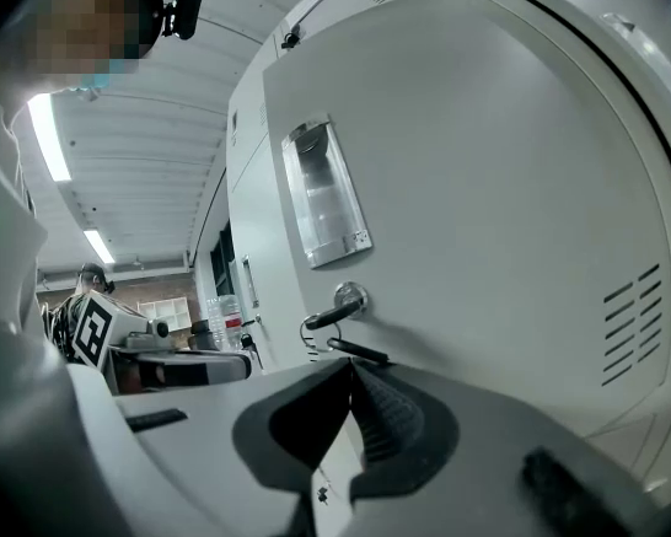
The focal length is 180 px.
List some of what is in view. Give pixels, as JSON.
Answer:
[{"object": "key lock", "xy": [342, 304]}]

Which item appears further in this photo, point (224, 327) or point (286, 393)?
point (224, 327)

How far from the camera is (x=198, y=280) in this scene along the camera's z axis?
3.47 m

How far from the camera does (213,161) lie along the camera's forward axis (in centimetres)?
194.0

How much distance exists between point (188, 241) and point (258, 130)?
4.39 metres

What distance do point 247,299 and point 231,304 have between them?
124.1cm

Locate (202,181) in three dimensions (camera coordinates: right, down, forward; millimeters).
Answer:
(-1880, -1202, 2173)

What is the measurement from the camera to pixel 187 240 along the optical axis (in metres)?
3.41

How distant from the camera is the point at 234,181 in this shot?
0.40m

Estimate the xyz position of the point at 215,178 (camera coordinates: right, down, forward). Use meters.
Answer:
(-1.535, -1.124, 2.020)

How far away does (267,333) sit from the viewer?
13.17 inches

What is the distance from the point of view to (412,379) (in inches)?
2.75

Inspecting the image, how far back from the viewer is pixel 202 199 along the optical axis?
2447 mm

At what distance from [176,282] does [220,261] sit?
1.45 m

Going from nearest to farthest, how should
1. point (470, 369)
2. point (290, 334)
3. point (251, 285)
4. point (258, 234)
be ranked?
point (470, 369), point (290, 334), point (258, 234), point (251, 285)

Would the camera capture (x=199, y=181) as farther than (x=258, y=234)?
Yes

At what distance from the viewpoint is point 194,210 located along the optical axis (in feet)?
8.78

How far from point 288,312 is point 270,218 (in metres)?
0.15
